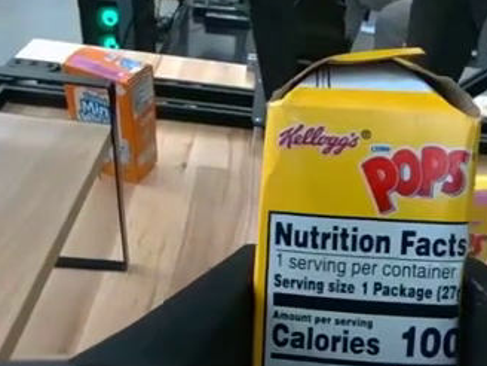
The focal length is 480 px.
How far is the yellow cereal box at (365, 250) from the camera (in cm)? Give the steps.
Physical size ≈ 3.6 cm
Edge pixels: (258, 242), (464, 258)
Apparent size = √((464 - 258)² + (258 - 242)²) = 207 px
Depth = focal length × physical size / apparent size = 480 × 3.6 / 207 = 8.3 cm
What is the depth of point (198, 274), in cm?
42.9
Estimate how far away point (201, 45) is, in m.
2.590
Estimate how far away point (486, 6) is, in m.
0.116
